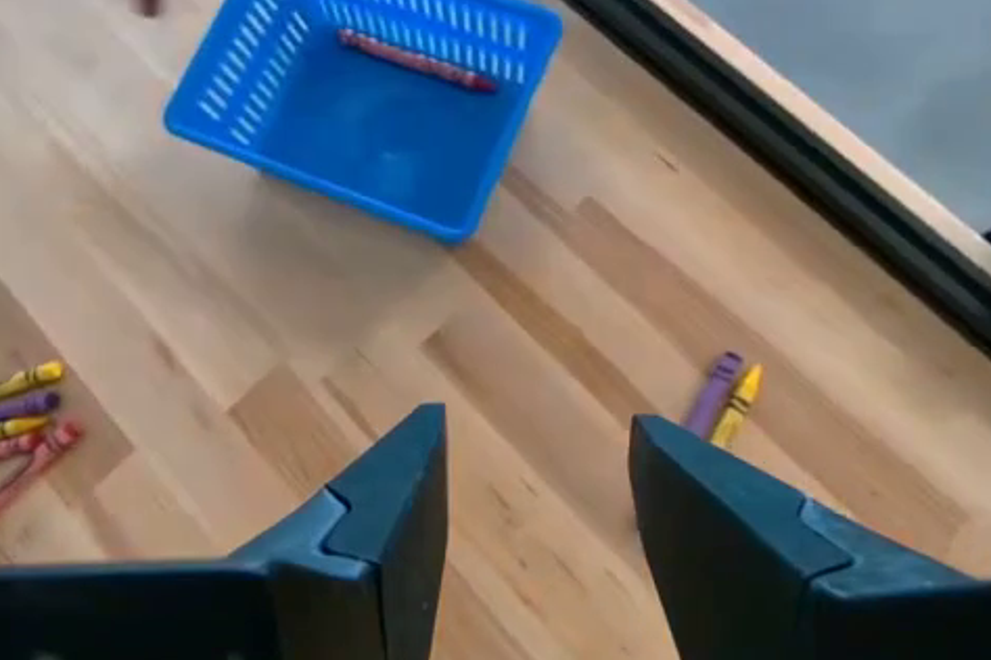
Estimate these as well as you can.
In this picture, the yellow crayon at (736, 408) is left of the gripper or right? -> right
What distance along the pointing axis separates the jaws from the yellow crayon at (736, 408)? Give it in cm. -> 18.0 centimeters
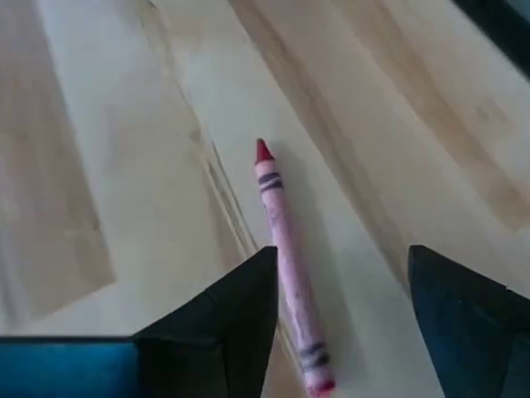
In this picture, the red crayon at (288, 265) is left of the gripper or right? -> left
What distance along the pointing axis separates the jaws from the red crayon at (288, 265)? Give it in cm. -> 1.2 centimeters
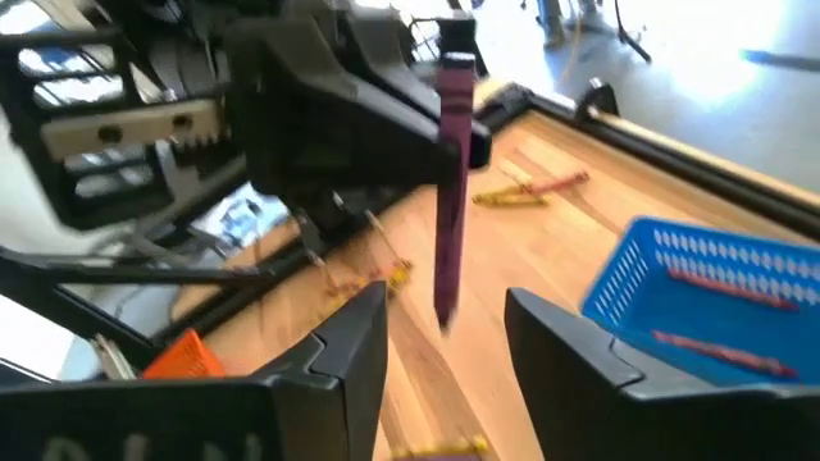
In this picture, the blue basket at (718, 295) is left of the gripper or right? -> right
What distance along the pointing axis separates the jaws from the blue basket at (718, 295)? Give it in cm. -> 21.3 centimeters
